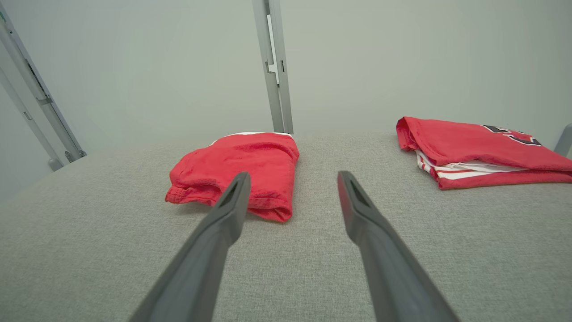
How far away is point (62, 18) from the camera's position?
2.489 ft

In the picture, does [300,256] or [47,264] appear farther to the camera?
[47,264]

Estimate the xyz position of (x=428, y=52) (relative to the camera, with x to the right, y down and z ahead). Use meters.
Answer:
(0.419, -0.316, 0.634)

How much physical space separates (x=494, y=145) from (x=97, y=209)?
60.7 cm

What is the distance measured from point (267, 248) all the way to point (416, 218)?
0.17 meters

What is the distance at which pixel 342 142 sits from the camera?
0.43 meters

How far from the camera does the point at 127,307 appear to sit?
0.672 feet

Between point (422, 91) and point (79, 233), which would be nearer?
point (79, 233)

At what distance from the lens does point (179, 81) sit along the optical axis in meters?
0.81

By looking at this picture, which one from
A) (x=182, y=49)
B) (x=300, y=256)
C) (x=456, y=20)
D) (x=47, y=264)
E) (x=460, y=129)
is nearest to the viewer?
(x=300, y=256)

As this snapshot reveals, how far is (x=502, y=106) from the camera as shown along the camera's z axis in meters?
0.67

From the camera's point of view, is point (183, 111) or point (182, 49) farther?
point (183, 111)

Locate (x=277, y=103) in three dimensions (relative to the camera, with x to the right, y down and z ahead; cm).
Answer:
(-2.9, -20.5, 79.4)

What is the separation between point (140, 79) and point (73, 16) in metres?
0.31

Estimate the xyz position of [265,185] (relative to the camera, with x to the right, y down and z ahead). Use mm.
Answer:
(-24, 31, 261)

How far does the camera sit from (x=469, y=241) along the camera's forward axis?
0.21 meters

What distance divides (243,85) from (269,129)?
18.2cm

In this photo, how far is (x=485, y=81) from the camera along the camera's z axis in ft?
2.12

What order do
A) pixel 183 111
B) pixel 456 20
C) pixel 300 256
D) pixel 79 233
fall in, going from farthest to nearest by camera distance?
pixel 183 111 → pixel 456 20 → pixel 79 233 → pixel 300 256

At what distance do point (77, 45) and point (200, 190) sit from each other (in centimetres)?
99.1

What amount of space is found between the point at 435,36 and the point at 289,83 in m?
0.45

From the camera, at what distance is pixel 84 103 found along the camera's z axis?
93.1cm

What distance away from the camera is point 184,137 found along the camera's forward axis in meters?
0.93
